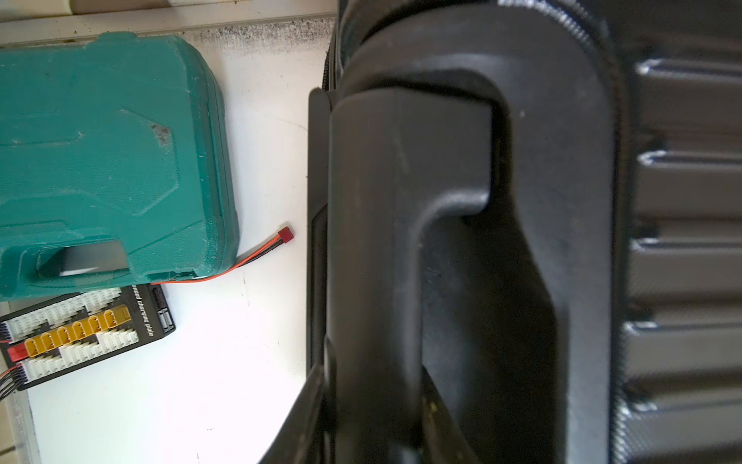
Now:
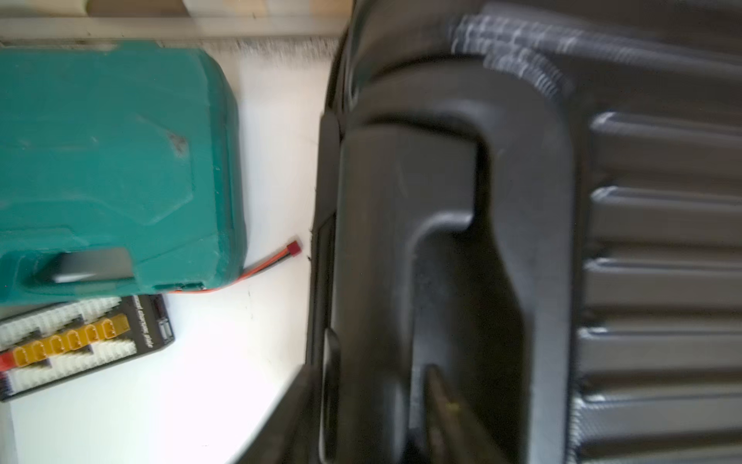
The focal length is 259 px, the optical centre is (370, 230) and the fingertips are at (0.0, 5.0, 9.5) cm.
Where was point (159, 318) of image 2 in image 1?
[159, 307]
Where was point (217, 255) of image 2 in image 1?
[205, 243]
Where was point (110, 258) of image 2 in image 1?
[108, 251]
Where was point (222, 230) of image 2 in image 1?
[209, 218]
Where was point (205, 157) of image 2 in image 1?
[188, 145]
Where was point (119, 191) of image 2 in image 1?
[108, 184]
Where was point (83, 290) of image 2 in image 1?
[82, 282]
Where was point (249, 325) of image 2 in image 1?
[248, 312]
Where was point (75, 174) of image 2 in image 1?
[66, 170]
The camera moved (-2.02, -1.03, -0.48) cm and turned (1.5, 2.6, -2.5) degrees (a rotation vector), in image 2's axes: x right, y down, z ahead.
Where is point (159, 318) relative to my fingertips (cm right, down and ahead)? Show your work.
Match in image 1: (159, 307)
Lens distortion: small
Without the rotation = (159, 307) rotated by (-1.5, -2.6, 2.5) degrees = (133, 308)
Disparity in x = 133 - 159 = -26 px
Pixels from centre = 133 - 370 = -237 px
Depth = (focal length × move right - pixels from centre × move ahead) / disparity = (259 × (-2.02) - (-237) × (-0.48)) / (-26) = (-523.18 - 113.76) / (-26) = -636.94 / (-26) = 24.5 cm
Right of the camera ≈ -20.0 cm
Down from the camera ≈ 7.8 cm
Offset = (right, down, depth) - fingertips = (-20.0, 7.8, 24.5) - (0.0, 5.0, 9.5) = (-20.0, 2.8, 15.0) cm
Is that point where the fingertips would close? no
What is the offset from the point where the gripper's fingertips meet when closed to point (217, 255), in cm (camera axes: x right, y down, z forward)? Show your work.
Match in image 1: (205, 243)
Lens distortion: small
Without the rotation = (205, 243) rotated by (-1.5, -2.6, 2.5) degrees = (187, 243)
Disparity in x = 187 - 217 = -30 px
Pixels from centre = 187 - 370 = -183 px
Depth = (focal length × move right - pixels from centre × move ahead) / disparity = (259 × (-2.02) - (-183) × (-0.48)) / (-30) = (-523.18 - 87.84) / (-30) = -611.02 / (-30) = 20.4 cm
Right of the camera = (x - centre x) × depth / focal length = (217 - 370) × 20.4 / 259 = -12.1 cm
Down from the camera = (y - centre y) × depth / focal length = (255 - 230) × 20.4 / 259 = 2.0 cm
Offset = (right, down, depth) - fingertips = (-12.1, 2.0, 20.4) - (0.0, 5.0, 9.5) = (-12.1, -3.0, 10.9) cm
Is that point where the fingertips would close? no
